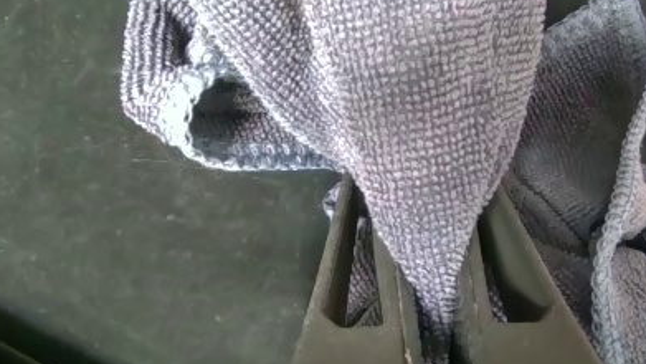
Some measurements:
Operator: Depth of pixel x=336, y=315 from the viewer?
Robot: Roughly 8.3 cm
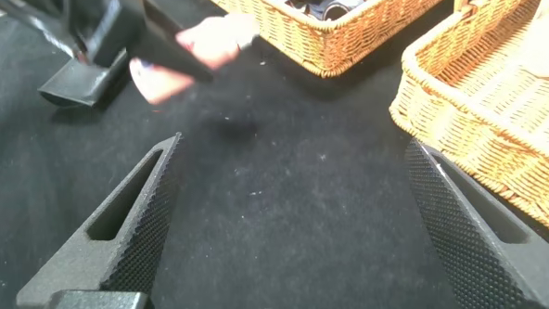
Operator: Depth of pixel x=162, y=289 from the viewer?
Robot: Roughly 24.4 cm
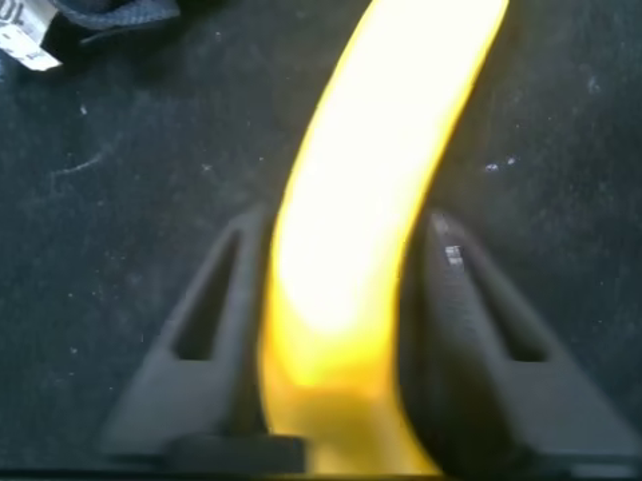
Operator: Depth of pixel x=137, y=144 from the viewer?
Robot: Roughly 12.2 cm
